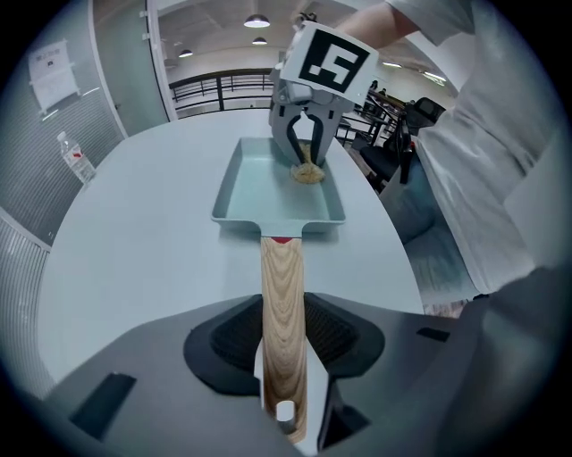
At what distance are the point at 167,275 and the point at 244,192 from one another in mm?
161

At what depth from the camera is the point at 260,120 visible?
14.31 inches

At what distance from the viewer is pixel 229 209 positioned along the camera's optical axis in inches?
7.40

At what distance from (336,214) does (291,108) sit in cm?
15.2

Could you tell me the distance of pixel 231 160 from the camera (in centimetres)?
20.0

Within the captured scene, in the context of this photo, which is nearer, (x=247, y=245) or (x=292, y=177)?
(x=247, y=245)

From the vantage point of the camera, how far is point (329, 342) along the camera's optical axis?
0.062 meters

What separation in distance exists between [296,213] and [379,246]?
136 mm

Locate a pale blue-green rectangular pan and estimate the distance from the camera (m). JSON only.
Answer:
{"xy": [273, 192], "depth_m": 0.211}

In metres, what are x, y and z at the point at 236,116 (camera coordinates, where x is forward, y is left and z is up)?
(0.375, 0.161, 0.394)

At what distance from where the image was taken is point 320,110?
14.0 centimetres

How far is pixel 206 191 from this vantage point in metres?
0.202

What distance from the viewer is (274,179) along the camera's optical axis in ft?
0.741

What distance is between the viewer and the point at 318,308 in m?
0.080

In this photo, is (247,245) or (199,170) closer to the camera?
(247,245)

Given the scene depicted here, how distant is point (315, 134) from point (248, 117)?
13.80 inches

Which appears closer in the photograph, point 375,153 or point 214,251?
point 214,251

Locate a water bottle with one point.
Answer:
(79, 159)

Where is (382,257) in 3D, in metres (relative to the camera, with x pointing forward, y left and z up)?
(0.168, -0.147, -0.042)
